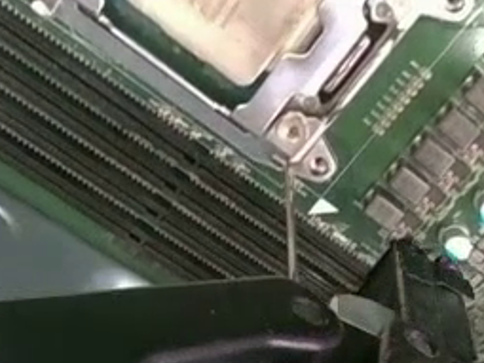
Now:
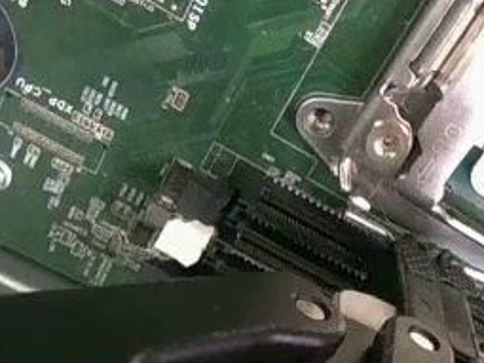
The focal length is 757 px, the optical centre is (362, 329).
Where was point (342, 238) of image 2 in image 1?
[34, 43]
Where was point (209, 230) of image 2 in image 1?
out of view
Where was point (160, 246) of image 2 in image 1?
out of view
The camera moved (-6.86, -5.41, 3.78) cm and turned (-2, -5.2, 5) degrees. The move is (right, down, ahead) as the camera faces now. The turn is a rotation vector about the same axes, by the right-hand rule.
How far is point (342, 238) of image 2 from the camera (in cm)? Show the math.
Match in image 1: (34, 43)
Lens distortion: small
Without the rotation = (34, 43) rotated by (2, 5.2, -5) degrees = (85, 50)
Shift in x = 85 - 342 = -257 px
Pixels from centre = 85 - 362 = -277 px
Depth = (focal length * move right - pixels from centre * move ahead) / shift = (757 * (-6.86) - (-277) * 3.78) / (-257) = (-5193.02 - (-1047.06)) / (-257) = -4145.96 / (-257) = 16.1 cm
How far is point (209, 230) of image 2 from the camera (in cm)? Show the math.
Match in image 1: out of view, so can't triangulate
Depth: about 14.3 cm
